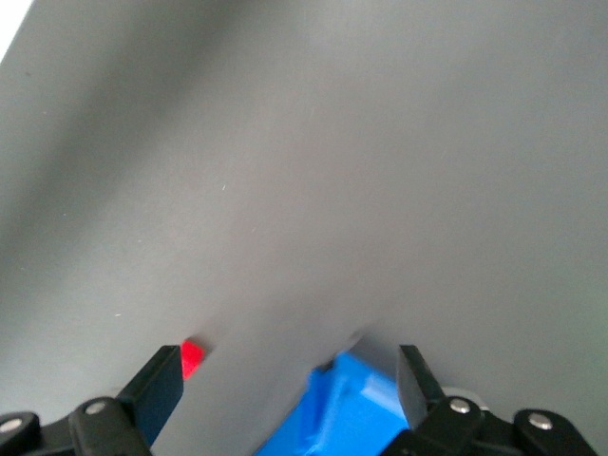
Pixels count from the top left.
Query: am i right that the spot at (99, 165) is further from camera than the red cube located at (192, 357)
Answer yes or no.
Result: no
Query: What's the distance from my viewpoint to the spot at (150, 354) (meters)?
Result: roughly 0.582m
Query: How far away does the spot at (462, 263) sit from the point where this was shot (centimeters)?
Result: roughly 53.0cm
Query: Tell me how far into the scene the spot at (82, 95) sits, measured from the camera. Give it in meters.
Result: roughly 0.468m
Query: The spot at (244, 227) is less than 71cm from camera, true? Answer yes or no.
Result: yes
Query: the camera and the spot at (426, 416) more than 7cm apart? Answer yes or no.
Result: yes
